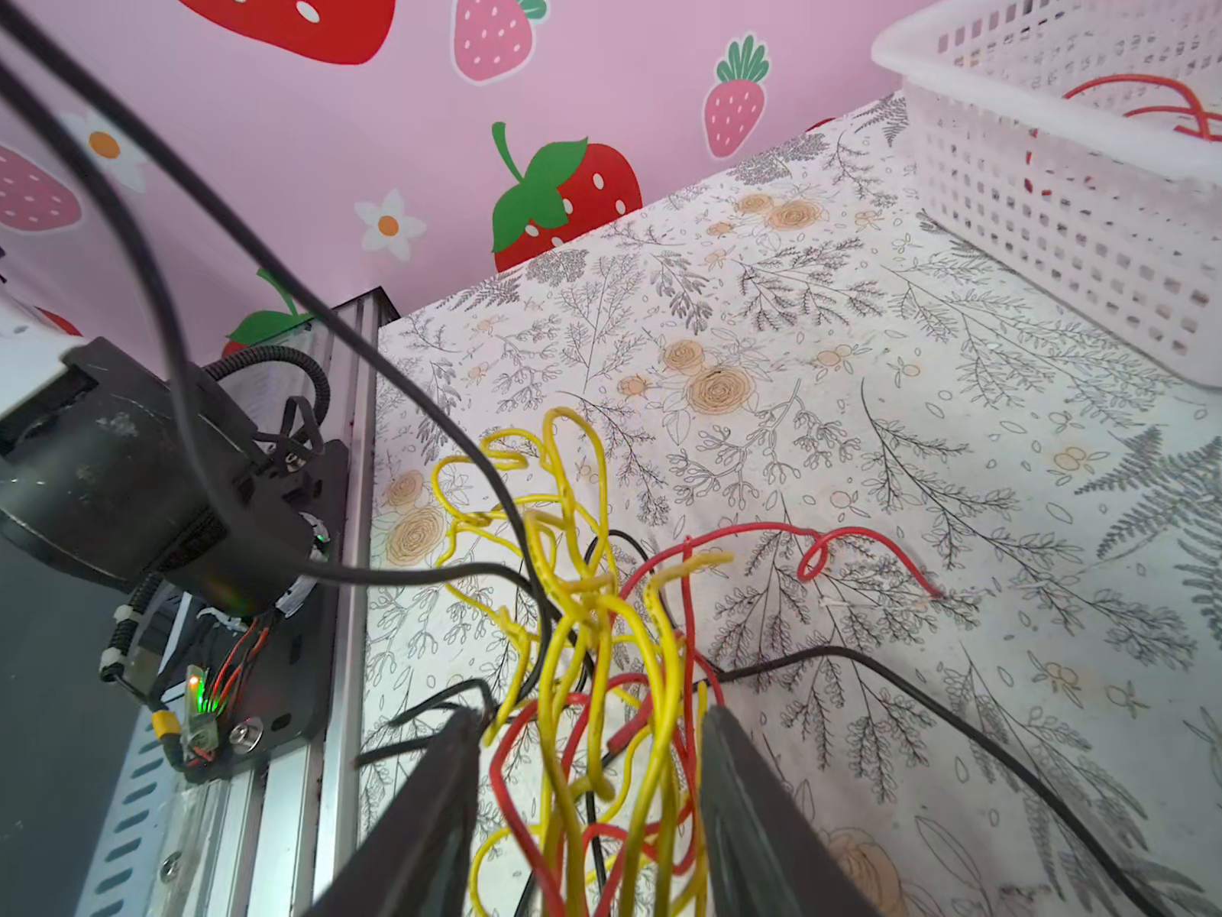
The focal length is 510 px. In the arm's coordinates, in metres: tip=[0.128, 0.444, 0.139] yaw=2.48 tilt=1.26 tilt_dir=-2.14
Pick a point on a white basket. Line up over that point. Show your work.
White basket: at (1114, 224)
Where the gripper would land: (678, 856)
Offset right in the image ~ 0.219 m
Offset up in the image ~ 0.183 m
Image right, in the arm's axes = (cos(yaw), sin(yaw)) = (cos(2.48), sin(2.48)) = (-0.789, 0.614)
Image up, in the arm's axes = (-sin(yaw), cos(yaw)) = (-0.614, -0.789)
Move = offset right * image right + offset up * image up = 0.219 * (-0.789, 0.614) + 0.183 * (-0.614, -0.789) = (-0.285, -0.010) m
New position = tip + move = (0.128, 0.444) + (-0.285, -0.010) = (-0.157, 0.434) m
Distance to move = sqrt((-0.285)**2 + (-0.010)**2) = 0.285 m
Already lined up (within 0.02 m)? 0.285 >= 0.02, so no
